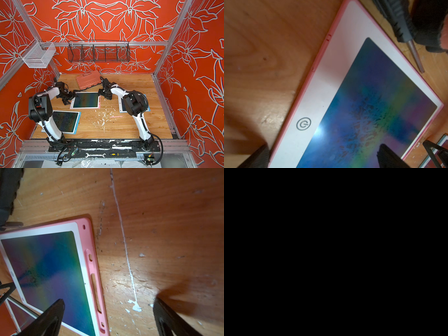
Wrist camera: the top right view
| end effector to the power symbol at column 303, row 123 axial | 0.010 meters |
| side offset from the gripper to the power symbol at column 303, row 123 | 0.016 meters to the left |
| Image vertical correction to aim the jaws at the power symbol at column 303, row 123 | up |
